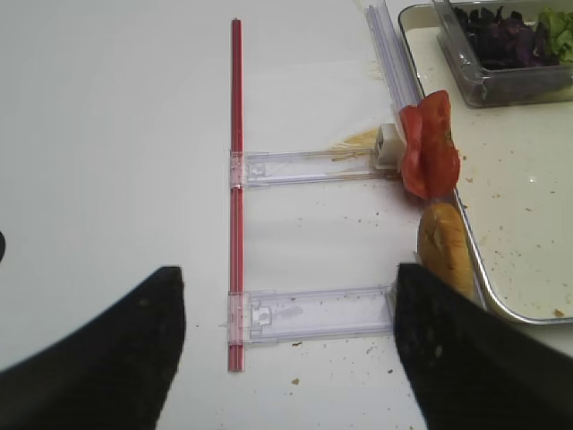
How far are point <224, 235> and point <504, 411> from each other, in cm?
31.7
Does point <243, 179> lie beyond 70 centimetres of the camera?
No.
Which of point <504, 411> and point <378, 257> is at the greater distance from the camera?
point <378, 257>
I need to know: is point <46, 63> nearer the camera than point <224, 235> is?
No.
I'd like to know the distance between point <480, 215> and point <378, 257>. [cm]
9.8
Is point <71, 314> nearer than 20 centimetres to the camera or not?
No.
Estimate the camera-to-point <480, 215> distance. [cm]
37.4
